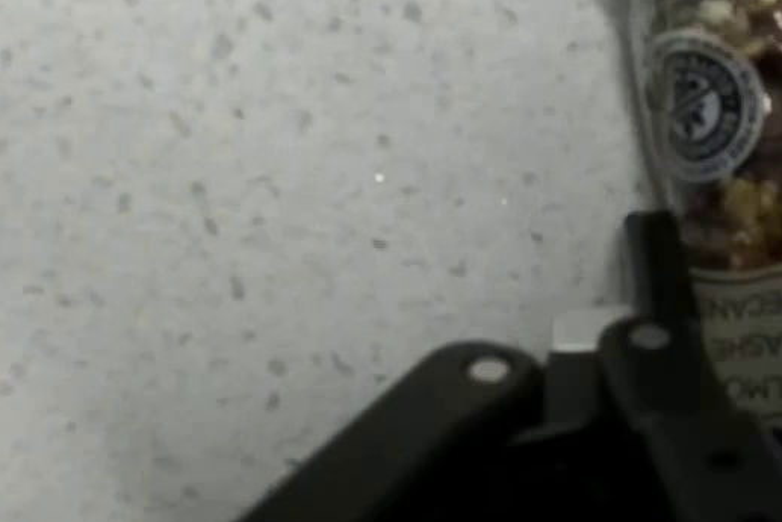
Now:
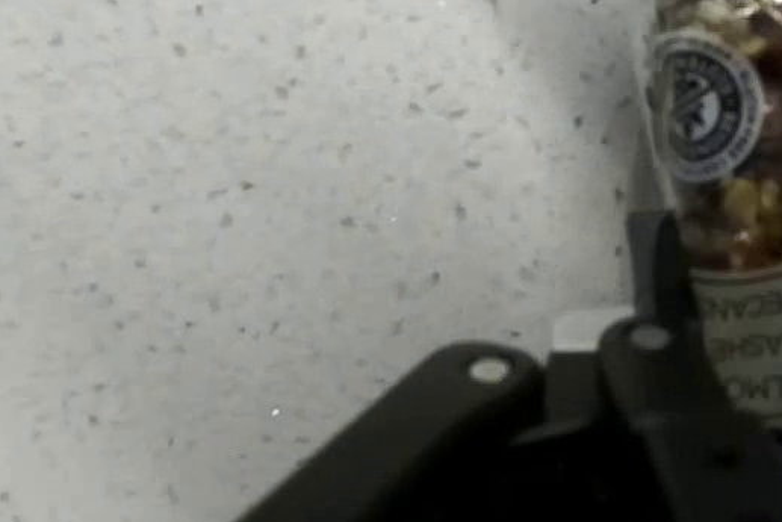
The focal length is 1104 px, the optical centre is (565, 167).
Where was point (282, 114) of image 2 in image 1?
hidden
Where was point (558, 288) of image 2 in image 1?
out of view
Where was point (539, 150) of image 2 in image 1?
out of view
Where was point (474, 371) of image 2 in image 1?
on the gripper
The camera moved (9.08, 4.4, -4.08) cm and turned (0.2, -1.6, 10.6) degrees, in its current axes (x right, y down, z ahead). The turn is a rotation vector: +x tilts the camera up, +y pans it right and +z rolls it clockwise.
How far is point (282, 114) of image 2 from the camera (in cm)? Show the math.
Match in image 1: hidden, so can't triangulate
Depth by eye ≈ 22.0 cm
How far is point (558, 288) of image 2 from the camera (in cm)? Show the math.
Match in image 1: out of view, so can't triangulate
Depth by eye ≈ 23.0 cm
